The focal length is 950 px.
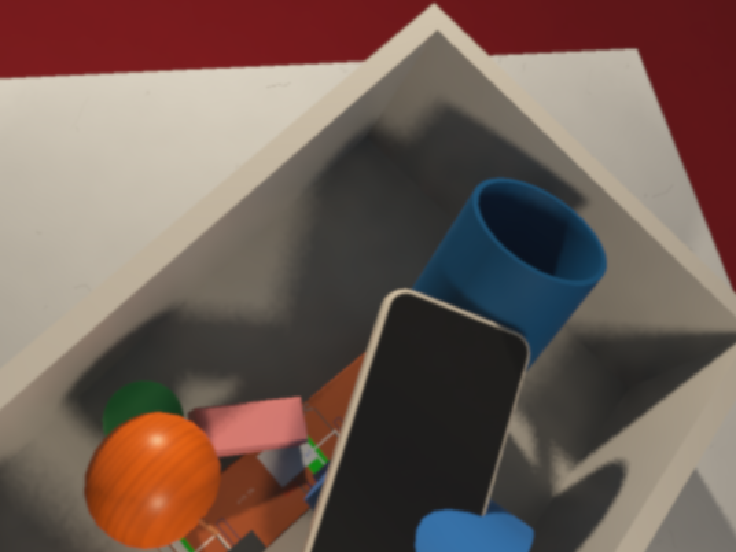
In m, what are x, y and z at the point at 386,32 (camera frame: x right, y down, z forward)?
(0.036, -0.471, 1.845)

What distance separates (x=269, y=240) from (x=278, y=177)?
0.329 feet

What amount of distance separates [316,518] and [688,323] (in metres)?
0.251

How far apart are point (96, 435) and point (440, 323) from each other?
7.44 inches

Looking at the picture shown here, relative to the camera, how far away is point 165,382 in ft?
1.684

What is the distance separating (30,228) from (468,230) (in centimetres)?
24.1

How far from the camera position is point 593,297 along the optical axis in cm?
57.6

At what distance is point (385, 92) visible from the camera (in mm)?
537

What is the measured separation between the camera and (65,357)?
39.2 cm

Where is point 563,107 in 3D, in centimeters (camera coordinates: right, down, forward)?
(14.2, -12.2, 68.7)

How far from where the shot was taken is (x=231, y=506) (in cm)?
46.4

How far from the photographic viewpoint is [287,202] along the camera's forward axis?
56.2cm

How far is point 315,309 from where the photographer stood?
0.559 meters

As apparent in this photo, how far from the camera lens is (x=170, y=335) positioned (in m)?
0.524

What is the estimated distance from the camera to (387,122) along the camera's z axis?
0.593 meters

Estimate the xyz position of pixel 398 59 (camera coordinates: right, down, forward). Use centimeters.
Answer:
(1.6, -11.3, 49.8)
